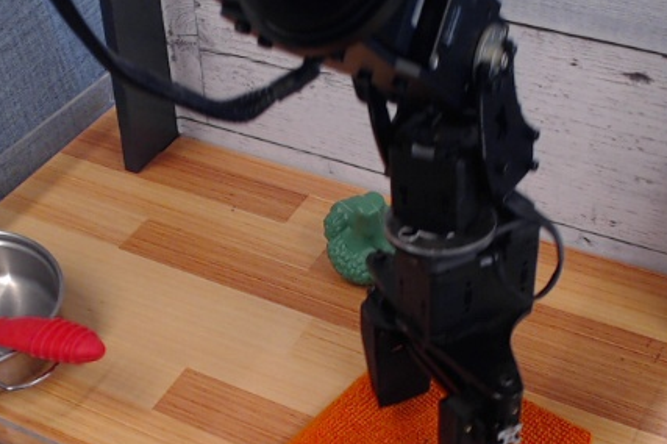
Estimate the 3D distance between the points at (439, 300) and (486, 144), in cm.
6.5
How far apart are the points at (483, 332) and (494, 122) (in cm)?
8.7
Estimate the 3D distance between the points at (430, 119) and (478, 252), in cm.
5.0
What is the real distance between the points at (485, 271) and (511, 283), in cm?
1.6
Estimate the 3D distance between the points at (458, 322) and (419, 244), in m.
0.042
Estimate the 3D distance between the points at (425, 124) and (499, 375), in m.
0.092
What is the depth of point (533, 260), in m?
0.354
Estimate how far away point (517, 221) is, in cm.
34.0
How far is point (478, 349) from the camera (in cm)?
35.2
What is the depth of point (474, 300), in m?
0.353
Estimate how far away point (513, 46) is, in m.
0.296
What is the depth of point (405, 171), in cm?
32.4
